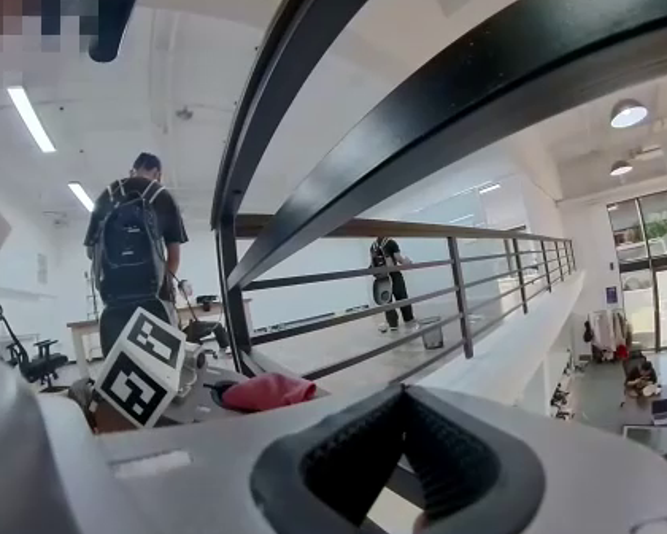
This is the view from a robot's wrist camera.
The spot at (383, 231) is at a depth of 110 centimetres.
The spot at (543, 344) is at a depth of 159 centimetres.
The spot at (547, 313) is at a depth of 190 centimetres.
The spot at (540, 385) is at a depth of 161 centimetres.
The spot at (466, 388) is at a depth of 99 centimetres.
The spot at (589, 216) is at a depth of 373 centimetres.
